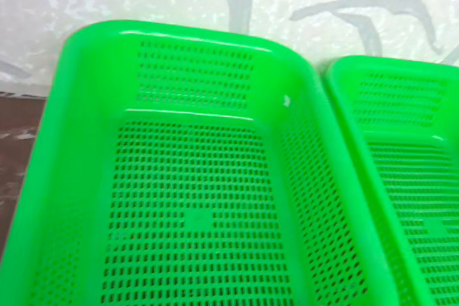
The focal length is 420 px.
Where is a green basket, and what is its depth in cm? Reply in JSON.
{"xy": [192, 257], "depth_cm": 39.8}
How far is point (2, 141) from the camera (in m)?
0.437
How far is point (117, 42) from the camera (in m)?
0.451
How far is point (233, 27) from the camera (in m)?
0.509
